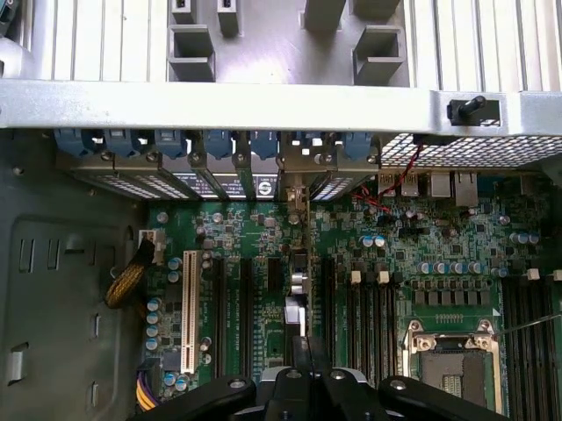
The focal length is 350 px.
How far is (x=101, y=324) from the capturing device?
0.205m

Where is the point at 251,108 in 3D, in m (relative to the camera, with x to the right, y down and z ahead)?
(-0.010, -0.036, 0.118)

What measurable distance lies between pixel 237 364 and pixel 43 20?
33.3 cm

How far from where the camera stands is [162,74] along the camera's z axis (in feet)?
0.977

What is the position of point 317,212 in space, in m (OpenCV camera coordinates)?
(0.029, -0.001, 0.271)

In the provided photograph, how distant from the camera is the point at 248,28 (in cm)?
29.9

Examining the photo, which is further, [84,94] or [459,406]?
[84,94]

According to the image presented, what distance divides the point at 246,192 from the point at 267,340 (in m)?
0.114

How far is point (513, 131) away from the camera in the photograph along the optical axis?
12.4 centimetres

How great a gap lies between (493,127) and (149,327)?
0.787ft

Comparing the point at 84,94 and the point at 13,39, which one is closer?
the point at 84,94

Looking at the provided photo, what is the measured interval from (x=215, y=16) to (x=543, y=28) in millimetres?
307

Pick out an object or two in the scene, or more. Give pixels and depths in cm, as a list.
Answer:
- motherboard (263, 263): 26.5 cm

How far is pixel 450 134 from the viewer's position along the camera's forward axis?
12.3 centimetres

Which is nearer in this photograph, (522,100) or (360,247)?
(522,100)

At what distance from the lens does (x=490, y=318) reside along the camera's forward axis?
0.268 m

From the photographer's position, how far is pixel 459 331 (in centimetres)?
26.6

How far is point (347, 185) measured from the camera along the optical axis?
7.78 inches
